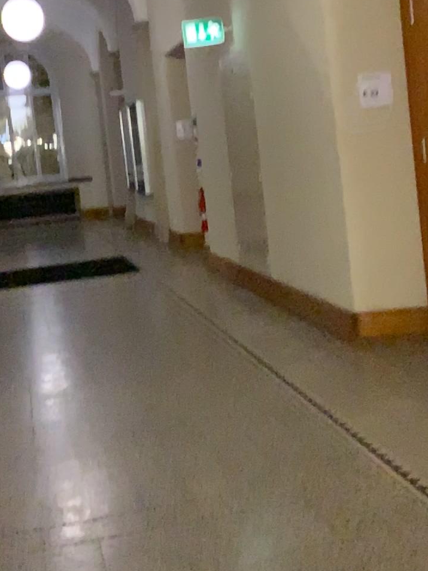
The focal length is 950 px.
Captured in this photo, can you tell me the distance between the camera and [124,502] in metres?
3.87

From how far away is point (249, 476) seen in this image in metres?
4.02

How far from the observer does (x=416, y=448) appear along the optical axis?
411 centimetres

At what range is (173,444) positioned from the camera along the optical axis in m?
4.47

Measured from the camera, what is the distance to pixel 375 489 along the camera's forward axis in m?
3.74

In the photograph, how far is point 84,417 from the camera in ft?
16.3
